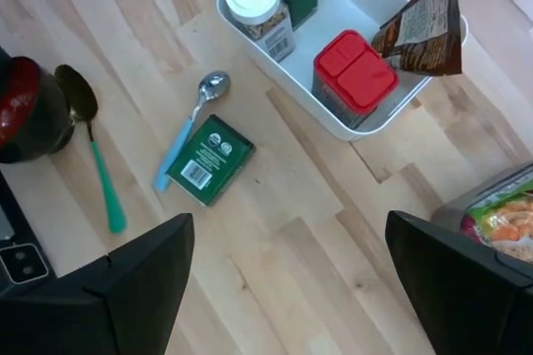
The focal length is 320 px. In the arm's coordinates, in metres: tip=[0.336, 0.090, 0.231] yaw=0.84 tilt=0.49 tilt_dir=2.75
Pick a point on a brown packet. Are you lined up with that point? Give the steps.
Brown packet: at (415, 42)
Spot straight below the gripper: (316, 216)
Error right in the image ≈ 0.090 m
Error up in the image ≈ 0.153 m
Image right, in the arm's axes = (cos(yaw), sin(yaw)) = (cos(0.84), sin(0.84)) = (0.667, 0.745)
Image up, in the arm's axes = (-sin(yaw), cos(yaw)) = (-0.745, 0.667)
Move = error right · image right + error up · image up = 0.090 · (0.667, 0.745) + 0.153 · (-0.745, 0.667) = (-0.054, 0.169) m
Goal = tip + move = (0.336, 0.090) + (-0.054, 0.169) = (0.282, 0.259) m
Distance to move = √((-0.054)² + 0.169²) = 0.177 m
Lined up (within 0.02 m)? 0.177 ≥ 0.02, so no
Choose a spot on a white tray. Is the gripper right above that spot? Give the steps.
White tray: at (358, 15)
Spot straight below the gripper: (316, 216)
Error right in the image ≈ 0.049 m
Error up in the image ≈ 0.221 m
Image right, in the arm's axes = (cos(yaw), sin(yaw)) = (cos(0.84), sin(0.84)) = (0.667, 0.745)
Image up, in the arm's axes = (-sin(yaw), cos(yaw)) = (-0.745, 0.667)
Move = error right · image right + error up · image up = 0.049 · (0.667, 0.745) + 0.221 · (-0.745, 0.667) = (-0.132, 0.184) m
Goal = tip + move = (0.336, 0.090) + (-0.132, 0.184) = (0.204, 0.274) m
Distance to move = √((-0.132)² + 0.184²) = 0.226 m
Lined up (within 0.02 m)? 0.226 ≥ 0.02, so no
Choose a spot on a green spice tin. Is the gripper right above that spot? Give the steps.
Green spice tin: at (215, 154)
Spot straight below the gripper: (316, 216)
Error right in the image ≈ -0.101 m
Error up in the image ≈ 0.064 m
Image right, in the arm's axes = (cos(yaw), sin(yaw)) = (cos(0.84), sin(0.84)) = (0.667, 0.745)
Image up, in the arm's axes = (-sin(yaw), cos(yaw)) = (-0.745, 0.667)
Move = error right · image right + error up · image up = -0.101 · (0.667, 0.745) + 0.064 · (-0.745, 0.667) = (-0.115, -0.033) m
Goal = tip + move = (0.336, 0.090) + (-0.115, -0.033) = (0.221, 0.057) m
Distance to move = √((-0.115)² + (-0.033)²) = 0.120 m
Lined up (within 0.02 m)? 0.120 ≥ 0.02, so no
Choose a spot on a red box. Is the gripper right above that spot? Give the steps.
Red box: at (355, 79)
Spot straight below the gripper: (316, 216)
Error right in the image ≈ 0.035 m
Error up in the image ≈ 0.114 m
Image right, in the arm's axes = (cos(yaw), sin(yaw)) = (cos(0.84), sin(0.84)) = (0.667, 0.745)
Image up, in the arm's axes = (-sin(yaw), cos(yaw)) = (-0.745, 0.667)
Move = error right · image right + error up · image up = 0.035 · (0.667, 0.745) + 0.114 · (-0.745, 0.667) = (-0.062, 0.102) m
Goal = tip + move = (0.336, 0.090) + (-0.062, 0.102) = (0.274, 0.192) m
Distance to move = √((-0.062)² + 0.102²) = 0.119 m
Lined up (within 0.02 m)? 0.119 ≥ 0.02, so no
